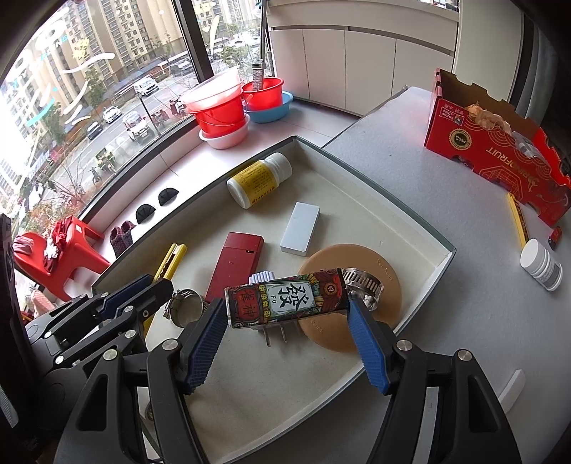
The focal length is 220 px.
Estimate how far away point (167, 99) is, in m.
1.016
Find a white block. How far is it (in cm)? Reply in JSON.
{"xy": [299, 228], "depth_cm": 19.1}
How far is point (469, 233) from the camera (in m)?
0.183
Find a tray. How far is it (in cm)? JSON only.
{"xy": [249, 385], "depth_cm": 14.2}
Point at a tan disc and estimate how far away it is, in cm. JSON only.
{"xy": [390, 297], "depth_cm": 14.7}
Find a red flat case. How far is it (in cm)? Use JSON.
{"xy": [237, 264], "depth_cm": 18.0}
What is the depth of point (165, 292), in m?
0.146
